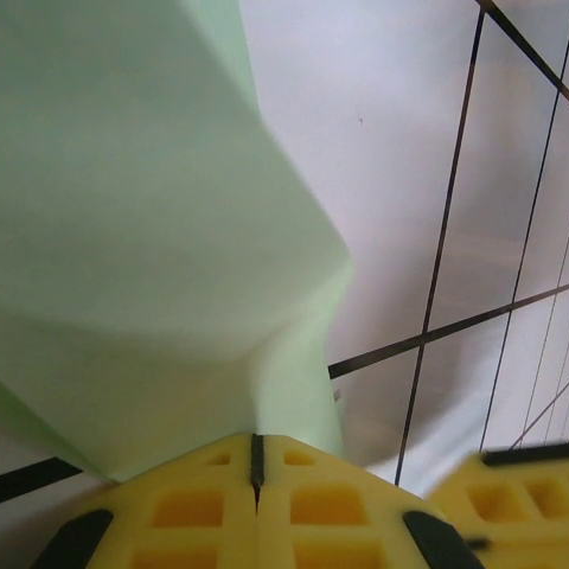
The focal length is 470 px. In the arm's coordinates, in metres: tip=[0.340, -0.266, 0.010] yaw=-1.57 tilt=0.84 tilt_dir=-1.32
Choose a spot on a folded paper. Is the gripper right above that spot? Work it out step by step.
Folded paper: pixel (112, 238)
Where the gripper would land: (246, 451)
Error right in the picture ≈ -0.027 m
Error up in the picture ≈ 0.048 m
Picture right, in the arm's axes = (cos(yaw), sin(yaw)) = (cos(-1.57), sin(-1.57)) = (0.001, -1.000)
Picture up, in the arm's axes = (-sin(yaw), cos(yaw)) = (1.000, 0.001)
Move = error right × picture right + error up × picture up = -0.027 × (0.001, -1.000) + 0.048 × (1.000, 0.001) = (0.048, 0.027) m
New position = tip + move = (0.340, -0.266) + (0.048, 0.027) = (0.388, -0.239) m
Distance to move = √(0.048² + 0.027²) = 0.055 m
Lined up (within 0.02 m)? 0.055 ≥ 0.02, so no
